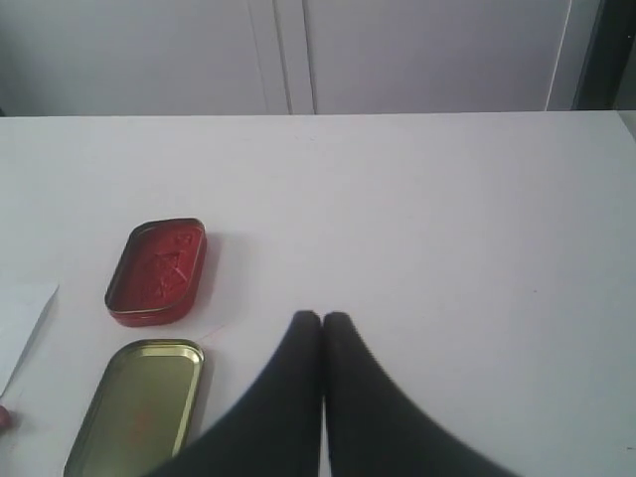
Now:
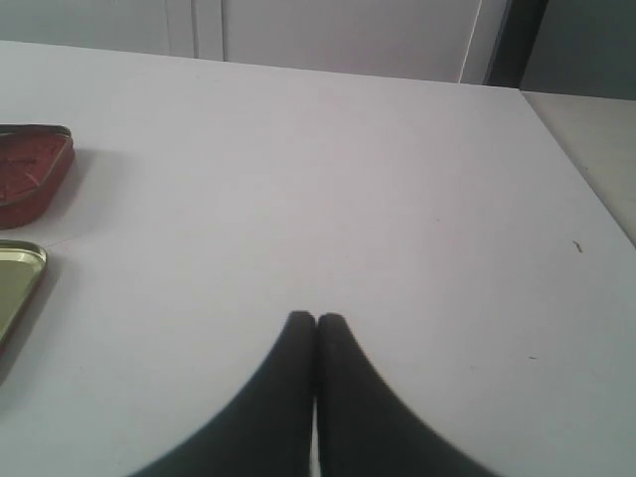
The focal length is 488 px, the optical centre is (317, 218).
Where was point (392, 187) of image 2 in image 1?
[481, 261]
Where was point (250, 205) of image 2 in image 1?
[355, 288]
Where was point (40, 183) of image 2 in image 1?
[188, 278]
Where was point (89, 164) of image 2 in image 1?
[220, 249]
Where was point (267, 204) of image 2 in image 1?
[369, 286]
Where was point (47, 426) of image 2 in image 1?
out of view
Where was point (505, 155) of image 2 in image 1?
[594, 215]
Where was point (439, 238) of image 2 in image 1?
[529, 320]
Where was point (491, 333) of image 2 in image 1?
[579, 424]
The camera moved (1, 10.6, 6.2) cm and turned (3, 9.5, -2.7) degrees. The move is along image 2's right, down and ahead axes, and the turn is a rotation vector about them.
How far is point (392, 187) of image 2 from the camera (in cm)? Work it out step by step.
In image 1: (481, 261)
Lens distortion: small
With the camera's turn undone = (481, 261) rotated by (-3, -9.5, 2.7) degrees = (393, 290)
Disparity in y = 290 − 187 = 103 px
Pixels from centre = 290 − 218 = 72 px
Depth = (focal length × move down − pixels from centre × move ahead) ÷ disparity = (488 × 10.6 − 72 × 6.2) ÷ 103 = (5172.8 − 446.4) ÷ 103 = 4726.4 ÷ 103 = 45.9 cm
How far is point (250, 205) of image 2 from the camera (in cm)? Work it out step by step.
In image 1: (355, 288)
Lens distortion: small
With the camera's turn undone = (355, 288) rotated by (-3, -9.5, 2.7) degrees = (270, 314)
Disparity in y = 314 − 205 = 109 px
Pixels from centre = 314 − 218 = 96 px
Depth = (focal length × move down − pixels from centre × move ahead) ÷ disparity = (488 × 10.6 − 96 × 6.2) ÷ 109 = (5172.8 − 595.2) ÷ 109 = 4577.6 ÷ 109 = 42.0 cm
